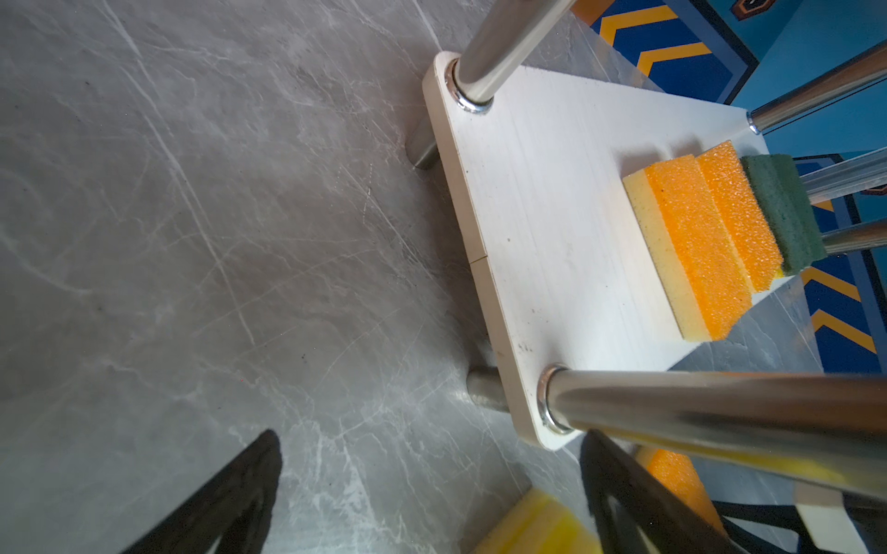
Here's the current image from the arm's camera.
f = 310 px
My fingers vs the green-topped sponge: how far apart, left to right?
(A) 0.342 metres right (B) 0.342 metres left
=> A
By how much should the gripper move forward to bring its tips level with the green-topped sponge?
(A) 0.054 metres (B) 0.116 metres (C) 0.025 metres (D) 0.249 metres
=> D
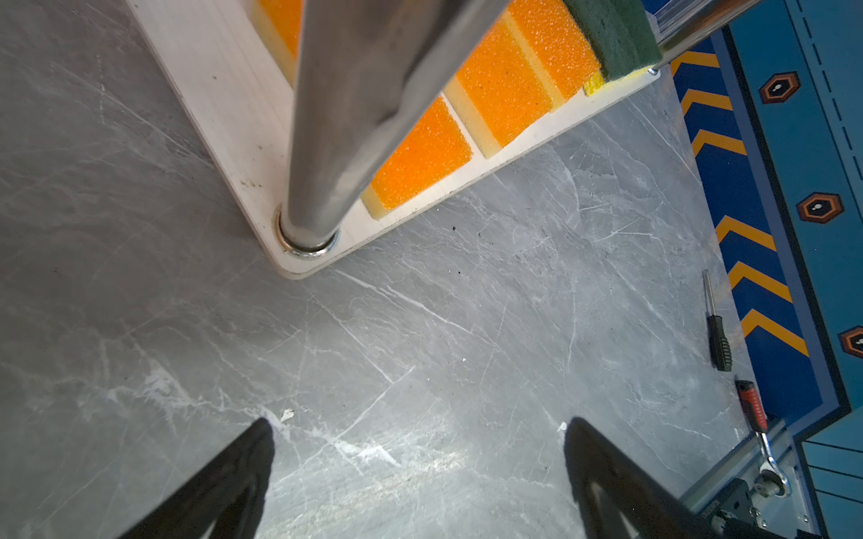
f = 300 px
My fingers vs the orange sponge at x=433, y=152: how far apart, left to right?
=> 0.006 metres right
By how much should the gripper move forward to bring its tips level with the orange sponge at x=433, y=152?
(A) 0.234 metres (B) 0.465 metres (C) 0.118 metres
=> C
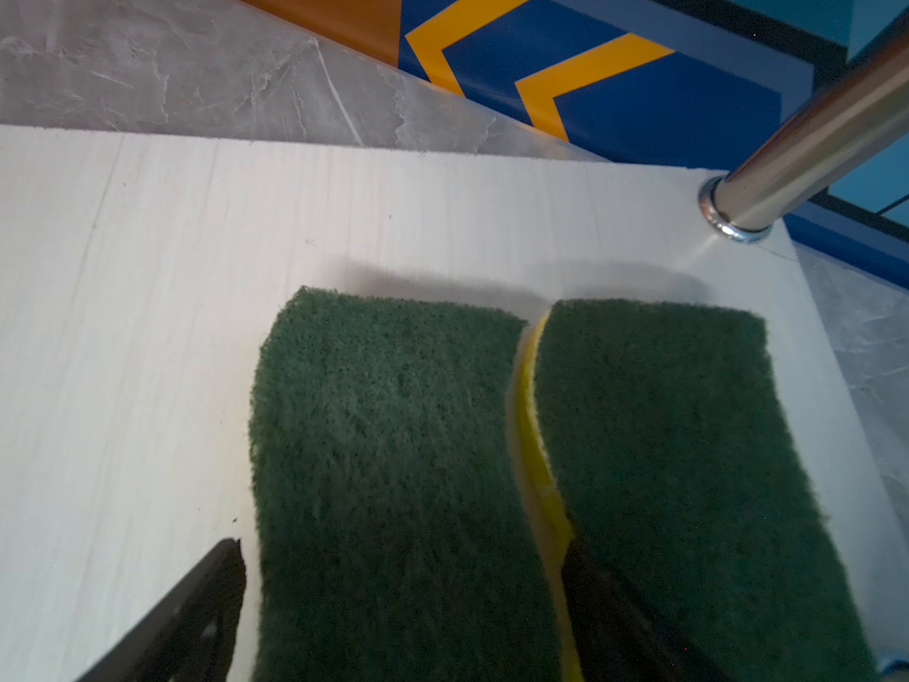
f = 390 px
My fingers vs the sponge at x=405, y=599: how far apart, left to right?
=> 0.002 metres left
